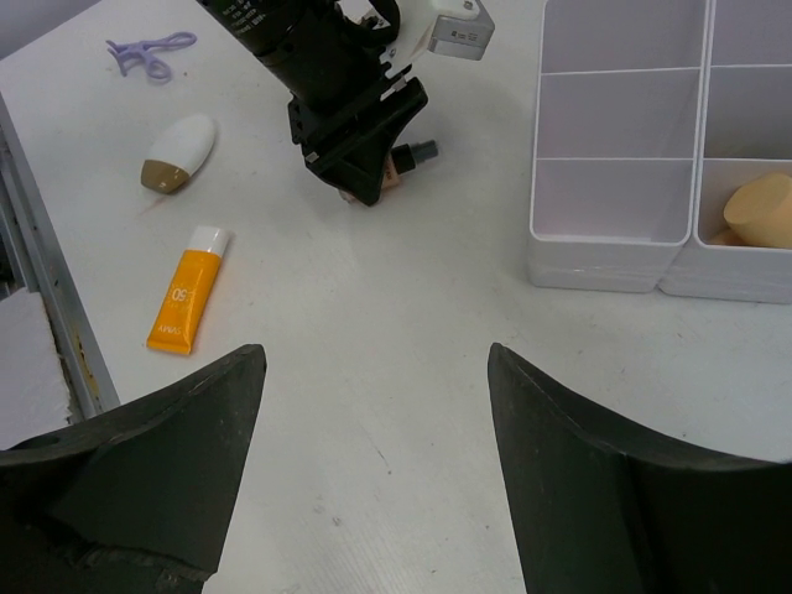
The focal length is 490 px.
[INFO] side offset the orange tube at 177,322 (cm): 18 to the left
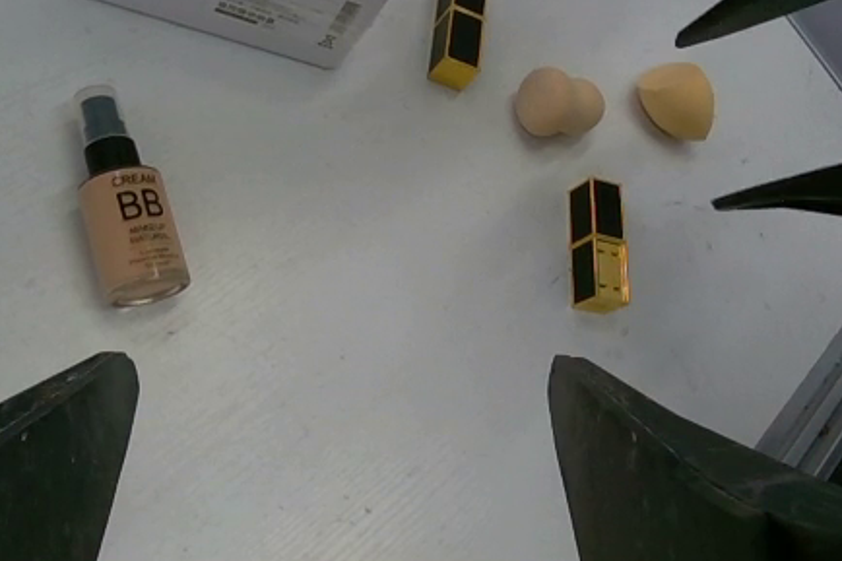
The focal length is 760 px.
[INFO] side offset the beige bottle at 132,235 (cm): 9 to the left
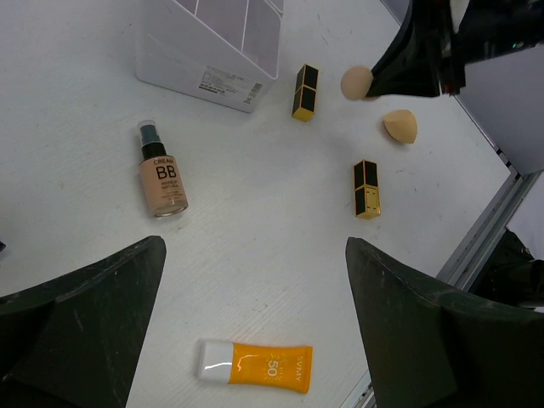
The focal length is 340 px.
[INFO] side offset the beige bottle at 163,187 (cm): 9 to the left
